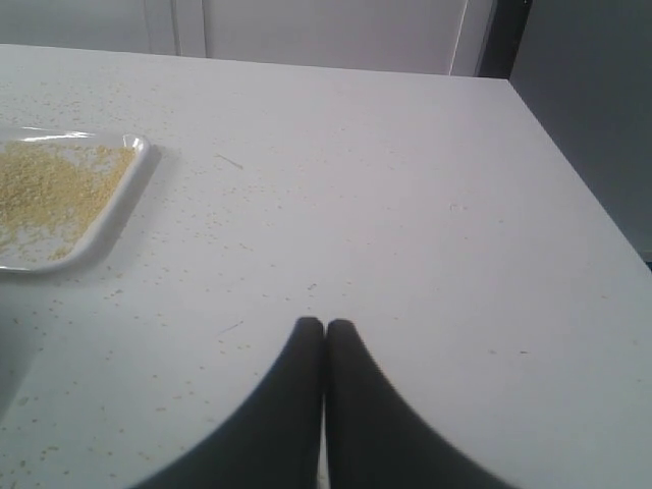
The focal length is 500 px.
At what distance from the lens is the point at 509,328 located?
1.058 feet

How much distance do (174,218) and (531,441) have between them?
11.22 inches

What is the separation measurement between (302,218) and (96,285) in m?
0.16

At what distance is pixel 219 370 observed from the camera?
28.4 cm

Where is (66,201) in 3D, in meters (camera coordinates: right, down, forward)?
(-0.203, -0.018, 0.399)

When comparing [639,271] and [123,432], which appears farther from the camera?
[639,271]

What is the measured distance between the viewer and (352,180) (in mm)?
451

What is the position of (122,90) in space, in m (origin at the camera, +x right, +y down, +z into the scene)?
(-0.232, -0.154, 0.580)

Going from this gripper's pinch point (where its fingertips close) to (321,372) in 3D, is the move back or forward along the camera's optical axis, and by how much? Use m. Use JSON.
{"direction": "back", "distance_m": 0.030}

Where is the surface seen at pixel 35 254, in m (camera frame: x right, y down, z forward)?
(-0.199, 0.021, 0.348)

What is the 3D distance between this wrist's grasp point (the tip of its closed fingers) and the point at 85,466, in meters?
0.18

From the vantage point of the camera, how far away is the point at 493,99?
608 millimetres

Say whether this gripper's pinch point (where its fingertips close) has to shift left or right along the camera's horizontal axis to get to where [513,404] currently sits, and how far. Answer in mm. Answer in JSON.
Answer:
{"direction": "right", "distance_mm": 104}

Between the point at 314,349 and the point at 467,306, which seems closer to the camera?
the point at 314,349

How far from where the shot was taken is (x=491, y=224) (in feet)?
1.34

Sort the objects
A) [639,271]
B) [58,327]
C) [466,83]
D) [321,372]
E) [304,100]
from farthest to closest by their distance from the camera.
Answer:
[466,83], [304,100], [639,271], [58,327], [321,372]

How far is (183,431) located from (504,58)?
0.82 m

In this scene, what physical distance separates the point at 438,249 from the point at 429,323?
0.08 m

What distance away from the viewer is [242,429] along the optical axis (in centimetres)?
7.2

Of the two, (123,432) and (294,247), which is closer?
(123,432)

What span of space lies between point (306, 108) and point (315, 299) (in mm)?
296

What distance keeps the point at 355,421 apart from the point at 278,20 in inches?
33.72

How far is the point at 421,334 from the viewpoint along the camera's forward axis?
0.31 m

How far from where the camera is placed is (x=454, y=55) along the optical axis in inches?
34.35

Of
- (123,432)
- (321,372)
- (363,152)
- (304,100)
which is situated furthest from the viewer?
(304,100)

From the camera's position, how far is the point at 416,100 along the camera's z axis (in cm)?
59.6

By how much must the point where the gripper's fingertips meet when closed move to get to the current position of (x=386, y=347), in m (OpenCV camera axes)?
(0.038, 0.043, 0.184)
